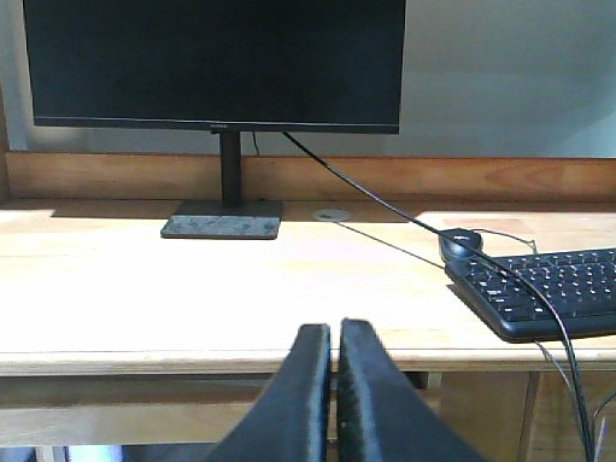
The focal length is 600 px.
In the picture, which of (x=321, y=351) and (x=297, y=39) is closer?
(x=321, y=351)

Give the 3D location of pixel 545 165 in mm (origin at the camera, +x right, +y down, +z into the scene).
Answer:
(436, -119, 1076)

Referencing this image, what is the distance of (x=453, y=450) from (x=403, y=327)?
0.582 meters

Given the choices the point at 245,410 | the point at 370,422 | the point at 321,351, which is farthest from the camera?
the point at 245,410

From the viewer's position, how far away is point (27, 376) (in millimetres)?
621

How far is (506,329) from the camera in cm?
60.8

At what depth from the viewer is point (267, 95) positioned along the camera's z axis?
2.886ft

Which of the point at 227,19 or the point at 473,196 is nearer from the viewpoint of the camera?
the point at 227,19

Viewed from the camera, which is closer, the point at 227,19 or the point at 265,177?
the point at 227,19

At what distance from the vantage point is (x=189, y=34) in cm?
84.6

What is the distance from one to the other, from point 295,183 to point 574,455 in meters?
0.614

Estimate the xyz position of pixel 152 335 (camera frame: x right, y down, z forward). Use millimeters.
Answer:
(-157, 107, 622)

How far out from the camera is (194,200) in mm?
1049

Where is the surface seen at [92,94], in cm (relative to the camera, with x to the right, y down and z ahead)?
(-30.8, -19.6, 87.2)

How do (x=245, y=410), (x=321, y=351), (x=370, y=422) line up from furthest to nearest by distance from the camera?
(x=245, y=410), (x=321, y=351), (x=370, y=422)

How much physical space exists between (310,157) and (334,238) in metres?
0.216

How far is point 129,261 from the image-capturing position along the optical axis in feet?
2.636

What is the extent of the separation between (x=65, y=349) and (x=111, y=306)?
92 mm

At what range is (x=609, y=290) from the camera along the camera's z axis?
67.7cm

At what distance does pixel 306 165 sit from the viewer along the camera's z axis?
1.059 metres

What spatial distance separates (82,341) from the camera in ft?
1.989

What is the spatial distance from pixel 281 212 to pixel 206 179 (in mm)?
160

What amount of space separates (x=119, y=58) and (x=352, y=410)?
85.3cm
